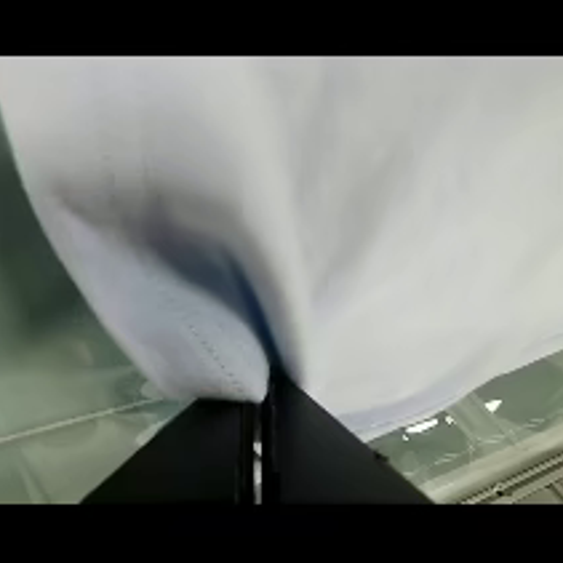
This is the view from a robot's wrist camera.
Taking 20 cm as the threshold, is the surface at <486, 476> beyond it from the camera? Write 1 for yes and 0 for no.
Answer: 1
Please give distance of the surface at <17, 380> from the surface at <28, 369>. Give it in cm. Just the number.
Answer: 0.4
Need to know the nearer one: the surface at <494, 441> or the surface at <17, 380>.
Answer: surface at <17, 380>
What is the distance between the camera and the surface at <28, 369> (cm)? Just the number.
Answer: 14.3
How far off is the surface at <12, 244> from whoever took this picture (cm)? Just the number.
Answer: 11.9
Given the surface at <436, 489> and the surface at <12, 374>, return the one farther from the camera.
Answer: surface at <436, 489>
